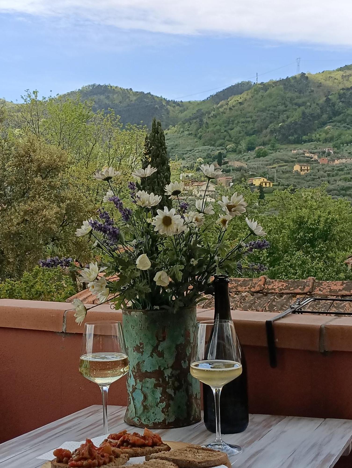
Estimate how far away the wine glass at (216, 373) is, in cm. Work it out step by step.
Endpoints: (216, 319), (216, 450)
Physical size: about 21.0 cm
Size in pixels = 450 - 319 = 131 px
Focal length: about 540 px
Depth = focal length * physical size / size in pixels = 540 * 21.0 / 131 = 86.6 cm
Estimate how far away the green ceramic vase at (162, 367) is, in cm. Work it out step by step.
Endpoints: (157, 309), (162, 429)
Physical size: about 23.3 cm
Size in pixels = sqrt((162 - 157)^2 + (429 - 309)^2) = 120 px
Depth = focal length * physical size / size in pixels = 540 * 23.3 / 120 = 104.8 cm
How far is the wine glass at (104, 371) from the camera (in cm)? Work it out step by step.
Endpoints: (104, 321), (104, 433)
Physical size: about 19.7 cm
Size in pixels = 433 - 321 = 112 px
Depth = focal length * physical size / size in pixels = 540 * 19.7 / 112 = 95.0 cm
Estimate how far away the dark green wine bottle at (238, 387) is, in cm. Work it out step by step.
Endpoints: (220, 275), (226, 434)
Physical size: about 29.7 cm
Size in pixels = sqrt((226 - 220)^2 + (434 - 275)^2) = 159 px
Depth = focal length * physical size / size in pixels = 540 * 29.7 / 159 = 100.9 cm
